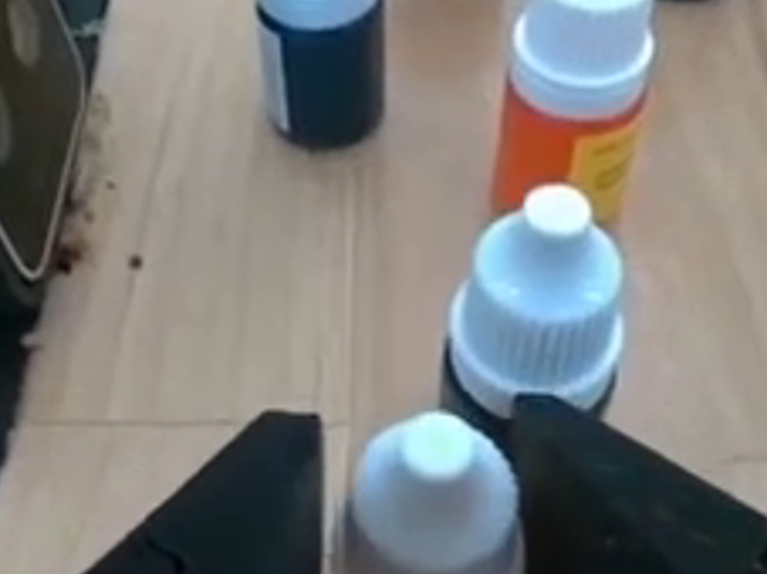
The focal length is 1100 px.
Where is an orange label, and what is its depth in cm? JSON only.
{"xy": [552, 153], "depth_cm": 14.6}
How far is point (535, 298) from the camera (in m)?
0.10
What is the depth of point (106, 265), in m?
0.16
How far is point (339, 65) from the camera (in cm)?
16.0
